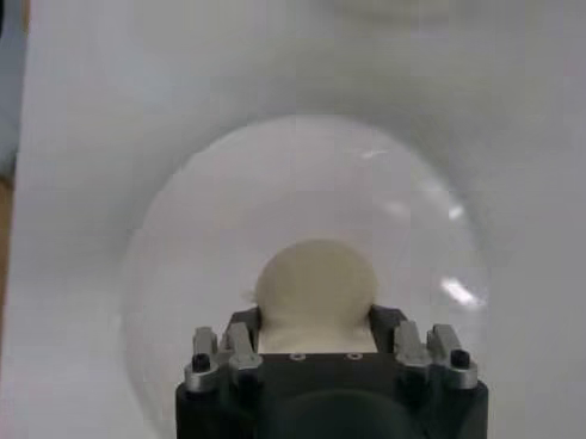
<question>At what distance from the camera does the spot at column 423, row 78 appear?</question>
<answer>Approx. 36.2 cm</answer>
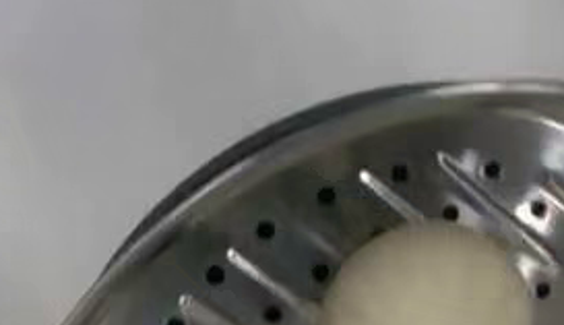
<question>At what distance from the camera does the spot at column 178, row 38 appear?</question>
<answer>Approx. 39.0 cm</answer>
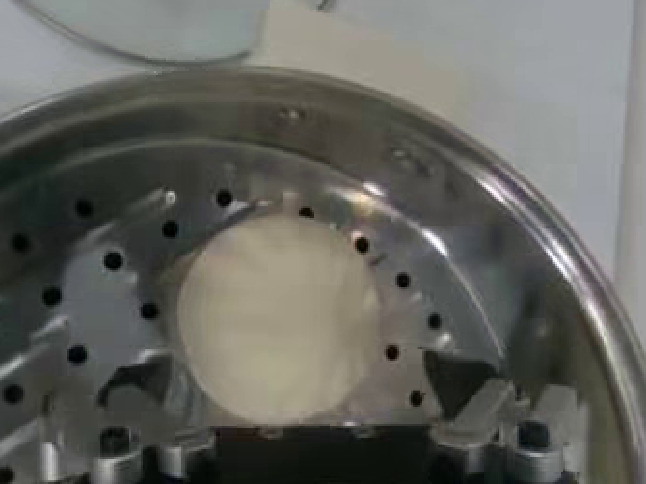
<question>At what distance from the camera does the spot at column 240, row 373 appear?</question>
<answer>Approx. 24.1 cm</answer>
